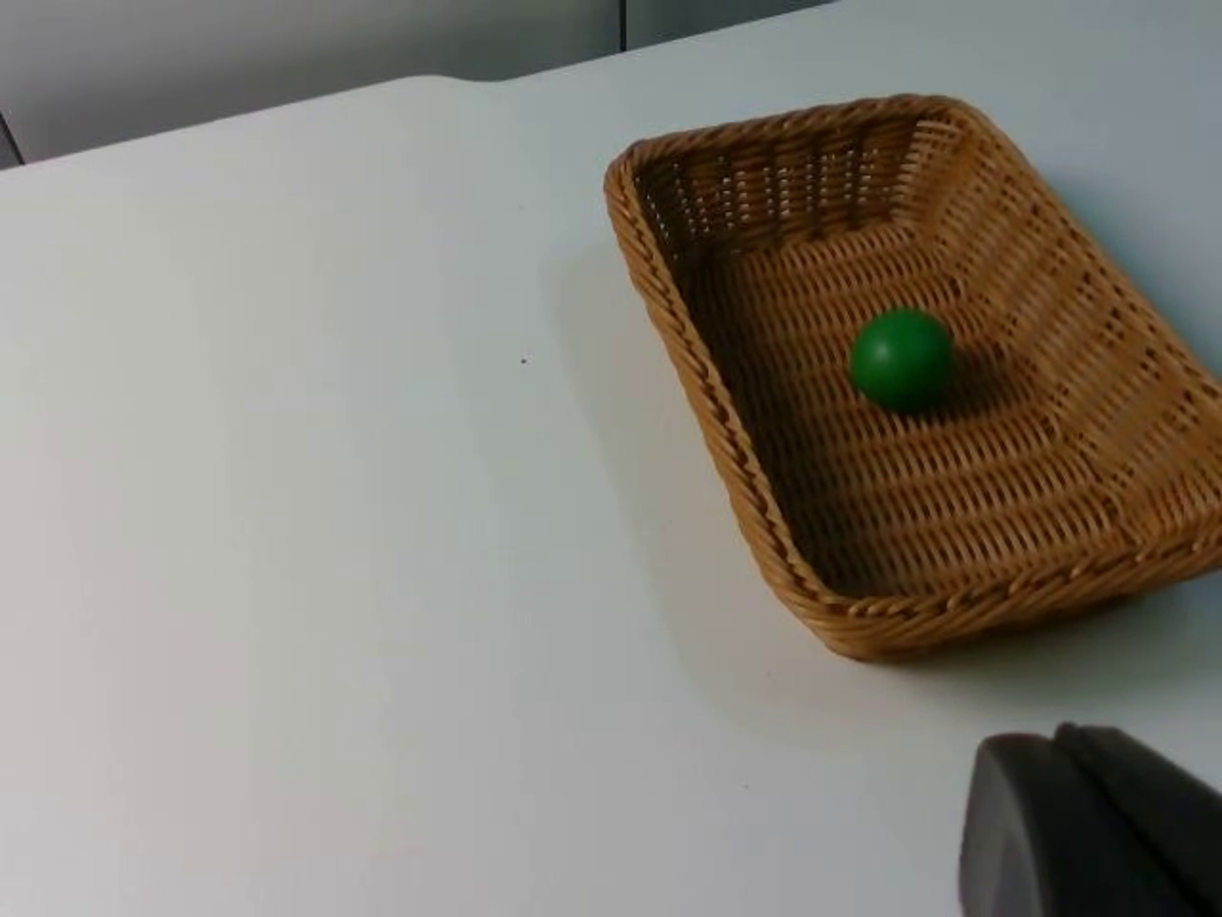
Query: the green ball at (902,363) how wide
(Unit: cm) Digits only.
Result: 4.3
